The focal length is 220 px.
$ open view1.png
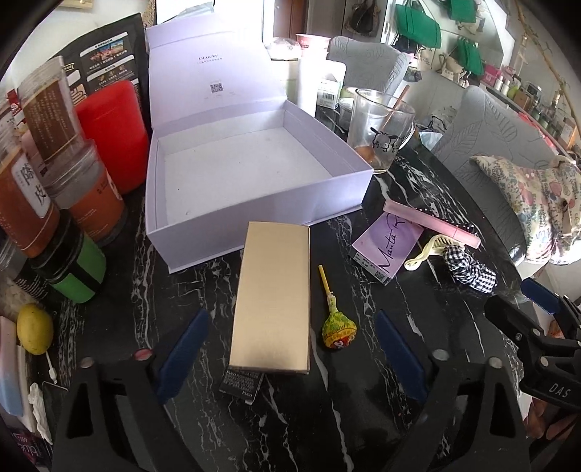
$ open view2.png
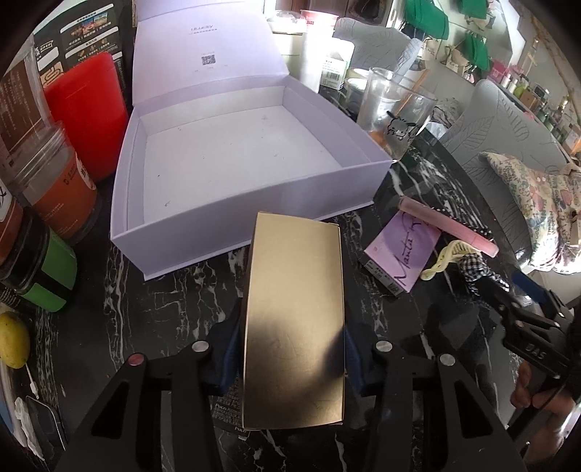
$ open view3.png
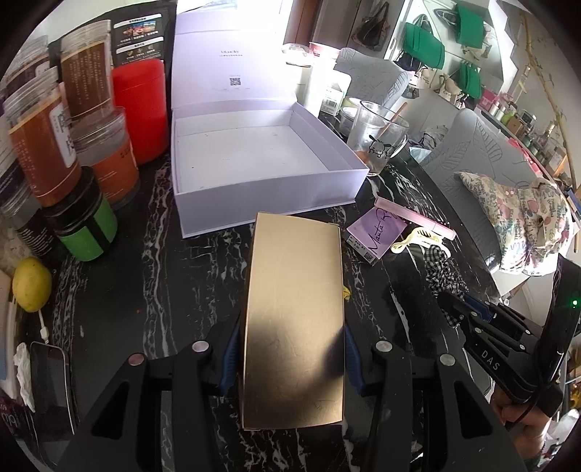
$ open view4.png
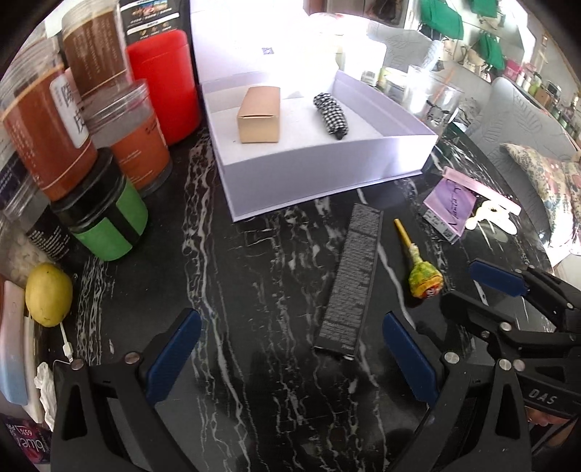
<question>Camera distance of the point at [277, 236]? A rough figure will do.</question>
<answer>It's 18 cm away.</answer>
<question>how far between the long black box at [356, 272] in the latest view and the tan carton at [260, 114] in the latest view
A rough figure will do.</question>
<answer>I get 18 cm.</answer>
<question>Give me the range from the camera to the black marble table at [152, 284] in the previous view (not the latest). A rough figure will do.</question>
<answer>About 18 cm.</answer>
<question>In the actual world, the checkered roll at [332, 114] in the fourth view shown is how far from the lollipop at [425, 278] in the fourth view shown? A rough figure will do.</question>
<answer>Looks like 22 cm.</answer>
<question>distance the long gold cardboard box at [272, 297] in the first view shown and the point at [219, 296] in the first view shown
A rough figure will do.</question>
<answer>That's roughly 8 cm.</answer>
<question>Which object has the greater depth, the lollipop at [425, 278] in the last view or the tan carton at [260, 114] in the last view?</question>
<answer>I'd go with the tan carton.</answer>
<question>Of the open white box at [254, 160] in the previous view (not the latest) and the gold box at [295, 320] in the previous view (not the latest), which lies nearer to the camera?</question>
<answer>The gold box is closest.</answer>
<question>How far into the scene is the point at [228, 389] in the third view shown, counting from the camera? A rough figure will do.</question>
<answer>Depth: 7 cm.</answer>
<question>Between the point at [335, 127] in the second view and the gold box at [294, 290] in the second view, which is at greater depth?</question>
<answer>The point at [335, 127] in the second view is farther.</answer>
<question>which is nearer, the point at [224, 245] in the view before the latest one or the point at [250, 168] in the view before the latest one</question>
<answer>That would be the point at [224, 245] in the view before the latest one.</answer>
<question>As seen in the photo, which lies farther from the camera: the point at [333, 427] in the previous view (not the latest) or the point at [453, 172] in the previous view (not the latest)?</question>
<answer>The point at [453, 172] in the previous view (not the latest) is deeper.</answer>
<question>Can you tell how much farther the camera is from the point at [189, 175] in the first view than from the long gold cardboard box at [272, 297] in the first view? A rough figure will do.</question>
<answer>The point at [189, 175] in the first view is 14 cm farther back.</answer>
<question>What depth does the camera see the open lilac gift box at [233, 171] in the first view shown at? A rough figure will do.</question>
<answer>Depth: 28 cm.</answer>
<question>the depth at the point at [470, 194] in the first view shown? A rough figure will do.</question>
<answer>41 cm from the camera.</answer>
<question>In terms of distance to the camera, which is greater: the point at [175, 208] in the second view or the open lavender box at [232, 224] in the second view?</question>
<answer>Farther: the point at [175, 208] in the second view</answer>
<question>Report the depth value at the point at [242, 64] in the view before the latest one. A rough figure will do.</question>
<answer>It's 31 cm away.</answer>
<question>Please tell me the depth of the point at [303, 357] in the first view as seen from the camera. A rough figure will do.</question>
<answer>About 11 cm.</answer>
